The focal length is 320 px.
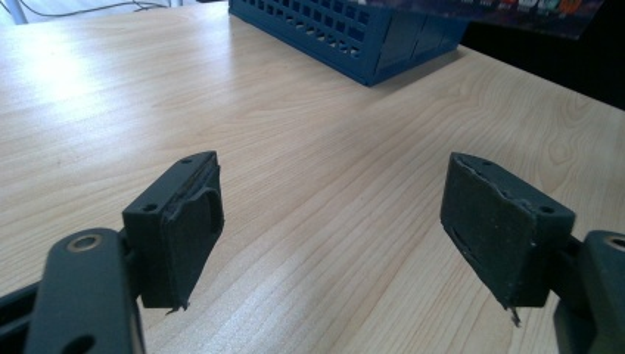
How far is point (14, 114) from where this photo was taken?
0.237 meters

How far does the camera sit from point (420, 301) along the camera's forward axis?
180mm

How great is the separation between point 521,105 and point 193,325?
424 mm

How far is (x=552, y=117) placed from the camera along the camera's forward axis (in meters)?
0.378

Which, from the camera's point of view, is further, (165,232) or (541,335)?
(541,335)

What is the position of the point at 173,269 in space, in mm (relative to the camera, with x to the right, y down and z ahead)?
(-32, 21, 73)

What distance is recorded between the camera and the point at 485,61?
483mm

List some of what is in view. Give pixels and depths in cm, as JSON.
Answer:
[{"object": "blue rack", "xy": [354, 30], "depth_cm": 34.7}]

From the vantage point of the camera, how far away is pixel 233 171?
0.756ft

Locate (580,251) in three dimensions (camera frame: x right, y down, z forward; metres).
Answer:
(0.057, 0.016, 0.068)

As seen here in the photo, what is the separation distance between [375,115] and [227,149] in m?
0.151

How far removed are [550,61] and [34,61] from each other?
2.335ft

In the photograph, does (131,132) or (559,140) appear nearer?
(131,132)

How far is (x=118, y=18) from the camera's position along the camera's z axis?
1.268 feet

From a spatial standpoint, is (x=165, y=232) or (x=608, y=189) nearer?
(x=165, y=232)

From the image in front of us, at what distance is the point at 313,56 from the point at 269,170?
8.34 inches

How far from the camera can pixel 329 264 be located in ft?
0.617

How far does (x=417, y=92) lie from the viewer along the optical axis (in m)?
0.370
